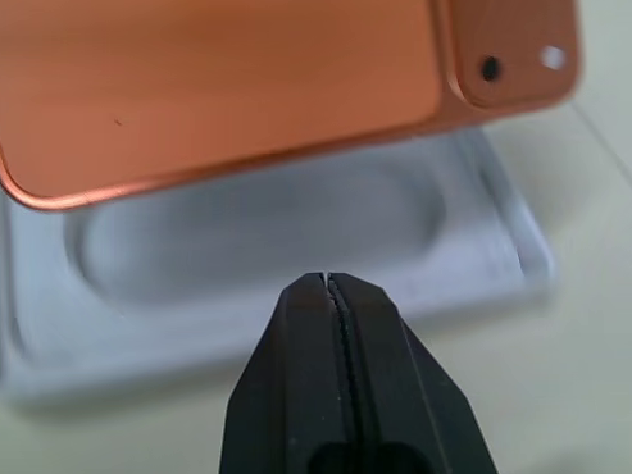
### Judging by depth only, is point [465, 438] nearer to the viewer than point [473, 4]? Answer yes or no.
yes

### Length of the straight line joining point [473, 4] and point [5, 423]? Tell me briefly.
~17 centimetres

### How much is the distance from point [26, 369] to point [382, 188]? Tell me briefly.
14 centimetres or so.

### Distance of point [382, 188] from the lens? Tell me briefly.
21 centimetres or so.

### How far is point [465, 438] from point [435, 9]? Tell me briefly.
Approximately 11 centimetres.

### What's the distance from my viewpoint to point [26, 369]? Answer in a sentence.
It's roughly 14 centimetres from the lens.

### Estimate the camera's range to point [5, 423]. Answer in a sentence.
Point [5, 423] sits about 13 centimetres away.

